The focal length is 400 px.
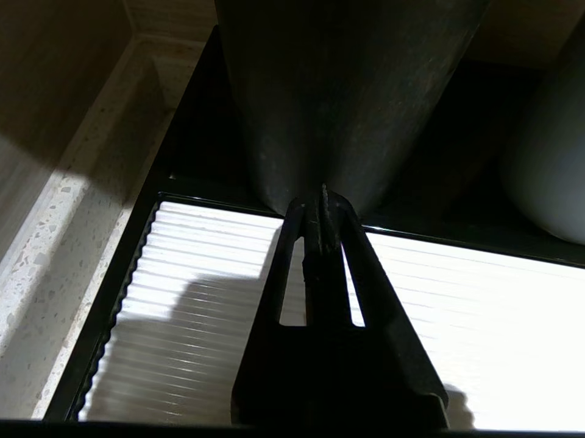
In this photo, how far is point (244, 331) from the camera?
12.9cm

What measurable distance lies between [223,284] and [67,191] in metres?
0.10

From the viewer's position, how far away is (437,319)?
13.2 cm

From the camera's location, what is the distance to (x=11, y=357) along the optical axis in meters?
0.15

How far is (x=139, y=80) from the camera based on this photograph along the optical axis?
8.82 inches

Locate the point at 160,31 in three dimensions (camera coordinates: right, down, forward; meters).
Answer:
(-0.077, -0.110, 0.230)

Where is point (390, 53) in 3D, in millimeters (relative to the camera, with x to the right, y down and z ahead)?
(20, -34, 82)

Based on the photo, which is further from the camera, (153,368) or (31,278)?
(31,278)

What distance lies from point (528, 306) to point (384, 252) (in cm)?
5.2

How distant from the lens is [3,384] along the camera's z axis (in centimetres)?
15.0

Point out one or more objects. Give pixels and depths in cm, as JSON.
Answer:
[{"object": "tall dark cup", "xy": [345, 92], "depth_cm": 9.0}]

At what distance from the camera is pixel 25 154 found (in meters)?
0.17

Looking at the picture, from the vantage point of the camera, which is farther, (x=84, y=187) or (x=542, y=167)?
(x=84, y=187)

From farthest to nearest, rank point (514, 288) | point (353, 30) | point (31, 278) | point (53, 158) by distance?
point (53, 158) > point (31, 278) > point (514, 288) > point (353, 30)

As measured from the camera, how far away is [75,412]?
115 mm

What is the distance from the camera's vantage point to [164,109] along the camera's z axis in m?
0.26

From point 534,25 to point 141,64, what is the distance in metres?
0.20

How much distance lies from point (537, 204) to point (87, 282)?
20.5 cm
